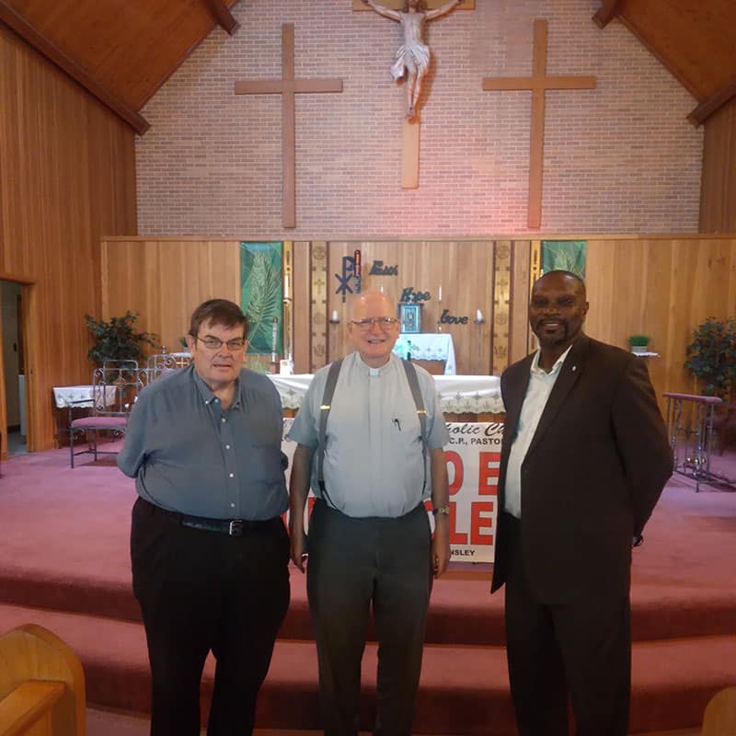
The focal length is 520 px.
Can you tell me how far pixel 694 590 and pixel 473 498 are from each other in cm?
112

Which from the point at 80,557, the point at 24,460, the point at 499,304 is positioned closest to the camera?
the point at 80,557

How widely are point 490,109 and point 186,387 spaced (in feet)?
26.2

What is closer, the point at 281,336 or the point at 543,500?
the point at 543,500

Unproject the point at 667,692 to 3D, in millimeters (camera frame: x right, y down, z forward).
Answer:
(1221, 1323, 2121)

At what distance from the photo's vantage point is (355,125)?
8102 mm

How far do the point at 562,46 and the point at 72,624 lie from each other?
923 centimetres

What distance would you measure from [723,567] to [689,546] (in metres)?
0.32

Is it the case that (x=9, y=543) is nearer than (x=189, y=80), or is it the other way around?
(x=9, y=543)

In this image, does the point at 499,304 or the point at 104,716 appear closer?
the point at 104,716

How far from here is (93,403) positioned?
19.2 feet

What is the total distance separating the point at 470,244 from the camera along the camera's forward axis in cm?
735

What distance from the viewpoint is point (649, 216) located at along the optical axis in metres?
7.97

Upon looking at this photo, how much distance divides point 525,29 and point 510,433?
8.40 meters

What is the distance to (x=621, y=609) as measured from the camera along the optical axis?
1.51 m

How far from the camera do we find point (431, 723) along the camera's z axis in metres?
2.13

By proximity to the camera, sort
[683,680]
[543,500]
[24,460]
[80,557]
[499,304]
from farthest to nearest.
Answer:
[499,304]
[24,460]
[80,557]
[683,680]
[543,500]

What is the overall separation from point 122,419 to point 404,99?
6240 millimetres

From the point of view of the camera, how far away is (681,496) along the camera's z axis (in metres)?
4.25

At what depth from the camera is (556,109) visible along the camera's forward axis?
313 inches

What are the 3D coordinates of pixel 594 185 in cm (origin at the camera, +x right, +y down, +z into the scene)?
(348, -280, 798)

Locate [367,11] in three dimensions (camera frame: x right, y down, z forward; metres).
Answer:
(-0.01, -5.43, 7.93)

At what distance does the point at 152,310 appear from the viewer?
7.54m
